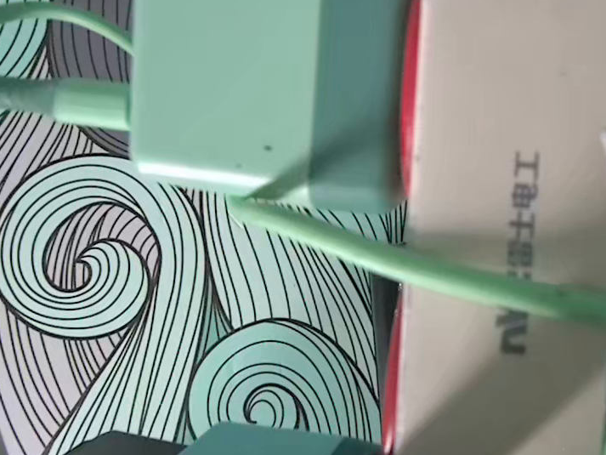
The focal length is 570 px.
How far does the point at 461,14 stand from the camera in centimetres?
6.5

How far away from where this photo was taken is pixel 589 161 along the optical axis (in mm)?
64

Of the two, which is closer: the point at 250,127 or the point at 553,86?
the point at 553,86

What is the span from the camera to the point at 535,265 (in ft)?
0.230

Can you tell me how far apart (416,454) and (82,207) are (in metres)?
0.634

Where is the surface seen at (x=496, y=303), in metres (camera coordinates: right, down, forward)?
(0.025, 0.009, 0.071)

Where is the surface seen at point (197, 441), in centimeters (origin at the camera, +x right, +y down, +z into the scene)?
(-1.9, 4.2, 14.0)

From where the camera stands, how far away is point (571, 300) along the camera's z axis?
2.65 inches

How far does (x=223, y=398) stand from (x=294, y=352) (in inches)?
3.09

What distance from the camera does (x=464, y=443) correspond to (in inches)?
3.02

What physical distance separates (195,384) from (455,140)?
627 millimetres

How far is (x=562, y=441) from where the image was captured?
71 millimetres

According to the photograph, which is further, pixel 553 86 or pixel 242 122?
pixel 242 122

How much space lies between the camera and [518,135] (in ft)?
0.220

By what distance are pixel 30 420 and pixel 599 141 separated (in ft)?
2.288

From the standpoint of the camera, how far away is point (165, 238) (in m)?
0.666
